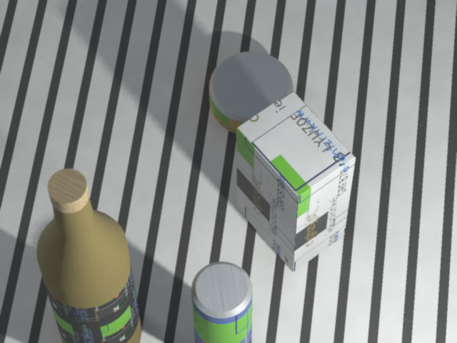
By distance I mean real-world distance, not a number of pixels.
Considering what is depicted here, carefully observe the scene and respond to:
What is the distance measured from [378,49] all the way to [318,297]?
0.954 feet

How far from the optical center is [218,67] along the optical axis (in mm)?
1449

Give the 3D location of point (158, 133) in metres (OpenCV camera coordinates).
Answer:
(-0.072, -0.038, 1.452)

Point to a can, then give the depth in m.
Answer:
(246,87), 1.436 m

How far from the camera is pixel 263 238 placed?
139.4cm

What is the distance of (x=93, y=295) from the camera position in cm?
118.0

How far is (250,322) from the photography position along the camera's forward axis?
1270 mm

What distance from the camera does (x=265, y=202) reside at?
4.345 feet

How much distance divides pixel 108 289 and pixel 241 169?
20.7cm

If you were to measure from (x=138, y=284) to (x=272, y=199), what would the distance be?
168 mm

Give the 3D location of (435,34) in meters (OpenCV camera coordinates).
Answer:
(0.220, -0.145, 1.506)

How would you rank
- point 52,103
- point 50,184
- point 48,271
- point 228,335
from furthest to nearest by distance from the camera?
point 52,103
point 228,335
point 48,271
point 50,184

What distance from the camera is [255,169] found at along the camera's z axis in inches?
50.91

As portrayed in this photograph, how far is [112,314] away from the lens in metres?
1.23

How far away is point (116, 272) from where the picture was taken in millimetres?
1174

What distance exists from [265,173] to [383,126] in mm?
224

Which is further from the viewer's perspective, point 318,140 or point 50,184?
point 318,140

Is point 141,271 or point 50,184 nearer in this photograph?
point 50,184
